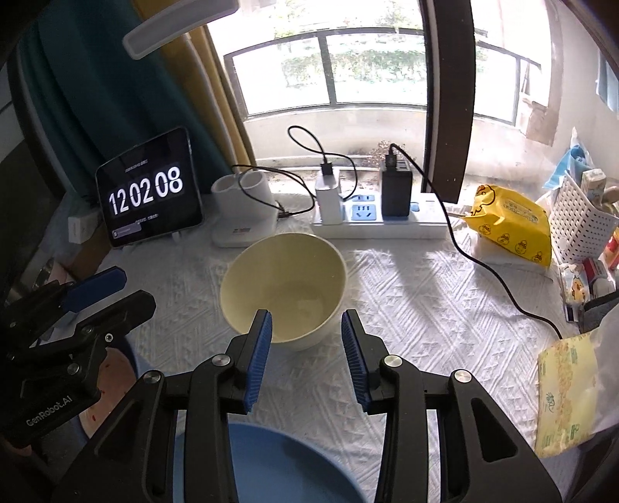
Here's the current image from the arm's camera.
### Which one is deeper in the image, pixel (133,190) or the white textured cloth seen at (426,310)?
pixel (133,190)

### Which one is deeper in the image, the pale yellow bowl seen at (284,288) or the tablet clock seen at (149,190)?
the tablet clock

### Which one is deeper in the image, pixel (366,92) or the white holder seen at (244,209)?
pixel (366,92)

